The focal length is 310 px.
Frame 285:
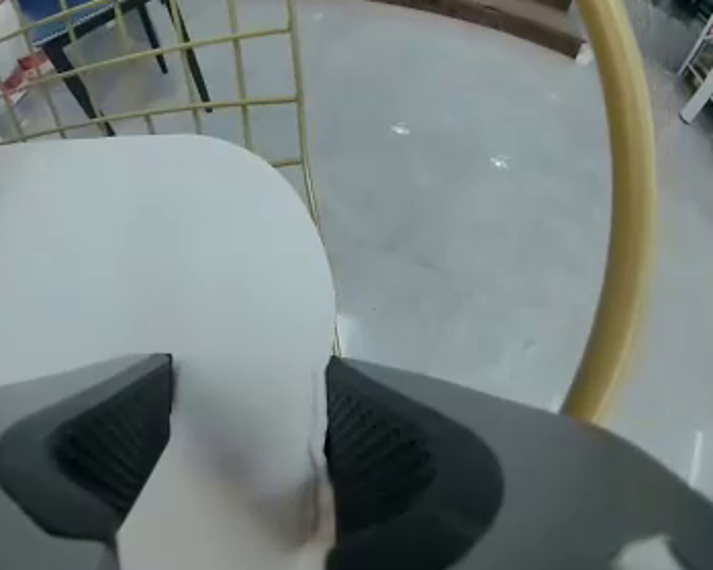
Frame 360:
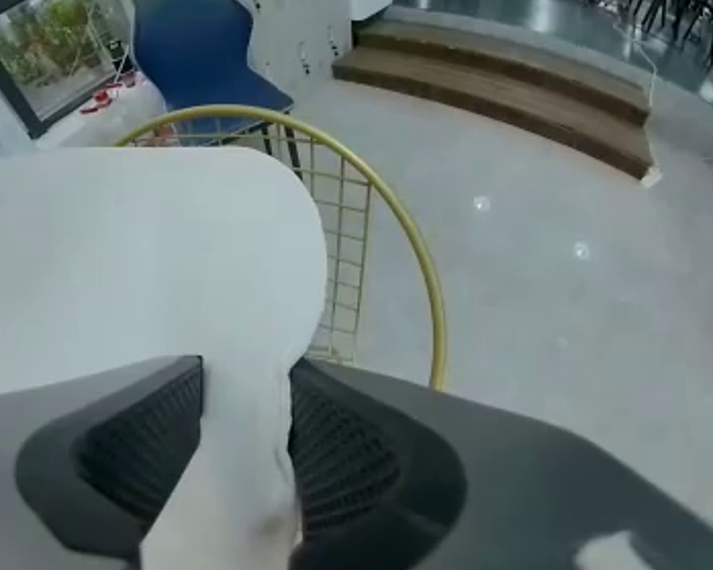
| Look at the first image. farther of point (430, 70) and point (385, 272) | point (430, 70) |
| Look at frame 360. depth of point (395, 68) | 154 cm |
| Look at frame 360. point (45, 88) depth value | 77 cm |
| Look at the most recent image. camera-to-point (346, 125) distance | 141 cm |
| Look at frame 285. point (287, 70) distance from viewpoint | 86 cm |
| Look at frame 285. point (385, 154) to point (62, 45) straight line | 82 cm |
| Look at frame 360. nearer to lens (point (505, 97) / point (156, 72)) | point (156, 72) |
